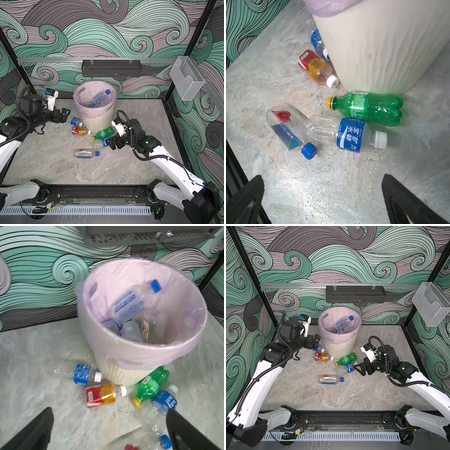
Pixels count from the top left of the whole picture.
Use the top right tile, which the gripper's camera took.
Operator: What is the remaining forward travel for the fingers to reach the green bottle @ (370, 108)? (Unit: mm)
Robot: 163
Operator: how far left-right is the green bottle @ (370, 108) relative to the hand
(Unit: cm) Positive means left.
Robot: -9.9
